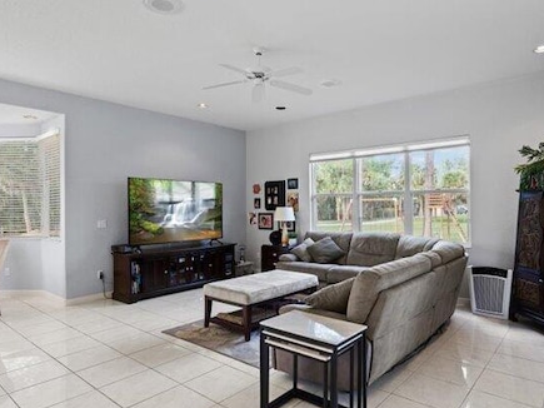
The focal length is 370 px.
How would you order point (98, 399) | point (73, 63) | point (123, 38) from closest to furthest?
point (98, 399) < point (123, 38) < point (73, 63)

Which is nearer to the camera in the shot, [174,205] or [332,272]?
[332,272]

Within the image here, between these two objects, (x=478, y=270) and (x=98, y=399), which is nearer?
(x=98, y=399)

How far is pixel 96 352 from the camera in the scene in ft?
11.6

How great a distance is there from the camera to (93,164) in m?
5.49

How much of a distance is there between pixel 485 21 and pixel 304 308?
2.81 meters

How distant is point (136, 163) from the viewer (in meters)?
5.95

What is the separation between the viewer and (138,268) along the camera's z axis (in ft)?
17.7

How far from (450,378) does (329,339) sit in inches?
58.3

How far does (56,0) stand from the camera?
115 inches

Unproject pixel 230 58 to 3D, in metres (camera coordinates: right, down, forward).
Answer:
(-0.42, -1.50, 3.97)

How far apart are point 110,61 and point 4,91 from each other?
1674 millimetres

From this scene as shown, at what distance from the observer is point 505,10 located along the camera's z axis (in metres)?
2.93

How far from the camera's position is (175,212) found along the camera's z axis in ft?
20.0

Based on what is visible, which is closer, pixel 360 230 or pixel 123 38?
pixel 123 38

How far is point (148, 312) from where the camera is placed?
15.9ft

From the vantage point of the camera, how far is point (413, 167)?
18.0 ft

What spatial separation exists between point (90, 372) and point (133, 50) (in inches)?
117

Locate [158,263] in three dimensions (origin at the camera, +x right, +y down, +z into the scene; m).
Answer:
(-1.67, 0.89, 5.61)

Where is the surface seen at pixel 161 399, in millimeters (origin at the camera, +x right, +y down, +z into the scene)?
(-771, 1387, 2623)

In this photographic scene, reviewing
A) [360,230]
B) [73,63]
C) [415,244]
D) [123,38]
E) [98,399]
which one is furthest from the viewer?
[360,230]

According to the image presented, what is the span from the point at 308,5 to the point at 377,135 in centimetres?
317

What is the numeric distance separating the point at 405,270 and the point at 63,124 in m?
4.81
